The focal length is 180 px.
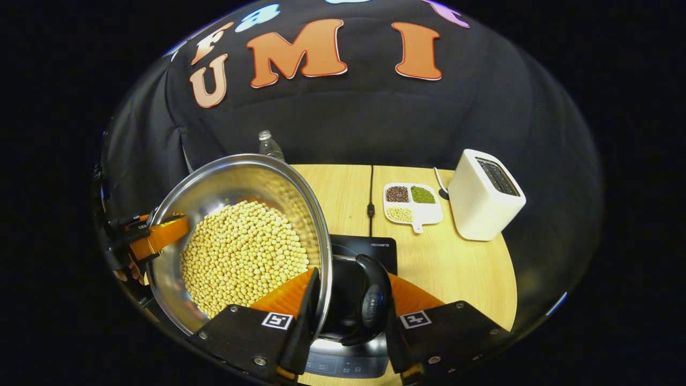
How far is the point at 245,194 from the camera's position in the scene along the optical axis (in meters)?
0.213

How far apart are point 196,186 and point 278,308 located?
0.724ft

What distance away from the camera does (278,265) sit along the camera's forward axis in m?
0.171

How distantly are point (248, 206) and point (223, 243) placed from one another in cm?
6.9

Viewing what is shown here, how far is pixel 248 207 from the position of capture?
212 millimetres

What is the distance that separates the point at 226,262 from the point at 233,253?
19 millimetres

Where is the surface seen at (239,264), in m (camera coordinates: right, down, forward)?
(-0.124, 0.091, 0.163)

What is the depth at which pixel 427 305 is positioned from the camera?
7.4 centimetres

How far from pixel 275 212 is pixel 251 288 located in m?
0.116

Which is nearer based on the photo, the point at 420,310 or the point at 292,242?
the point at 420,310

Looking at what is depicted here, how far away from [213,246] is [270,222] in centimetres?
9.7

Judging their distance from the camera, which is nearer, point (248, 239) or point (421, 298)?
point (421, 298)

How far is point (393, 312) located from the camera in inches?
2.86

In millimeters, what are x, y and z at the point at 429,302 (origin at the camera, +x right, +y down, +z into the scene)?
(53, 74, 77)

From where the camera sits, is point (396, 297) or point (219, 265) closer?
point (396, 297)

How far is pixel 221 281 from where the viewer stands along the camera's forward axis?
14.2 cm

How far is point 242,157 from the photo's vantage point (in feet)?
0.602

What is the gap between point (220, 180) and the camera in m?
0.193

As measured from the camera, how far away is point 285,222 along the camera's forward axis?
204 mm

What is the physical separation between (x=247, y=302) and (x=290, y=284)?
0.100 m

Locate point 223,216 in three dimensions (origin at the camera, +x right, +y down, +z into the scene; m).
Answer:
(-0.172, 0.032, 0.200)
